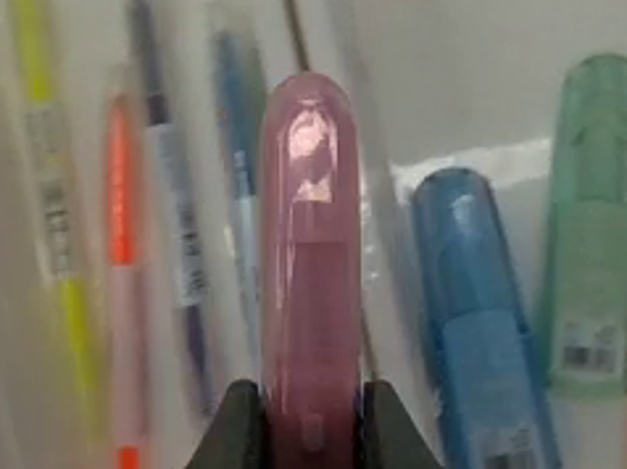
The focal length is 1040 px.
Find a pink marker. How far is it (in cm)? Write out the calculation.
Location: (312, 159)
Edge pixels: (267, 404), (356, 404)
Size in pixels = 356 - 267 = 89 px
Actual size ≈ 1.1 cm
Depth = focal length · actual size / size in pixels = 1040 · 1.1 / 89 = 12.9 cm
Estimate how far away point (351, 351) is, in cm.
12.6
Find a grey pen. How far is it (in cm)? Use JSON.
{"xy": [164, 138], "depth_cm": 27.8}
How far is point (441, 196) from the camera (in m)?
0.264
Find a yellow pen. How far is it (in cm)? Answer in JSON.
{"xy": [48, 127], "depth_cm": 28.4}
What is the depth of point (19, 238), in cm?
27.7
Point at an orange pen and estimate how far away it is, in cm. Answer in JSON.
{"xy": [130, 338], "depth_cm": 28.0}
